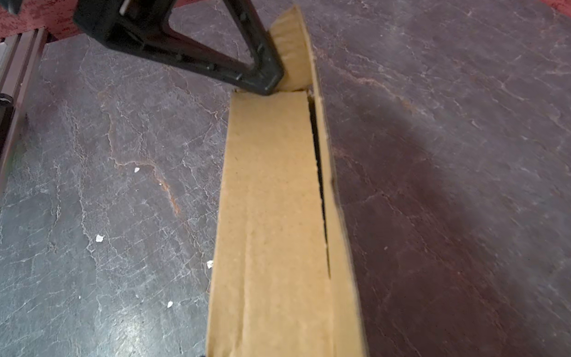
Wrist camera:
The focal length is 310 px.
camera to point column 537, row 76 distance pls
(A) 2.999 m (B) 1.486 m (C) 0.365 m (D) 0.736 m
(C)

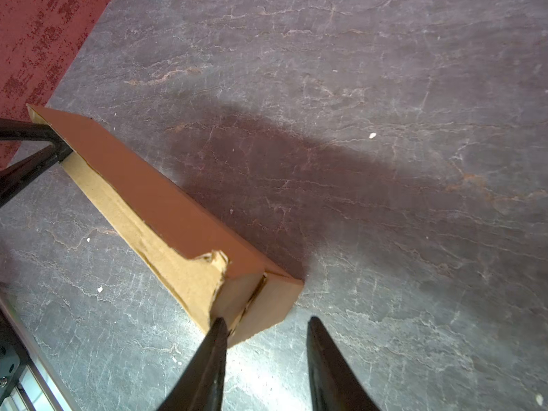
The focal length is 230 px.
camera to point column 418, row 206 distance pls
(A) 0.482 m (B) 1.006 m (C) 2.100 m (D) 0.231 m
(D)

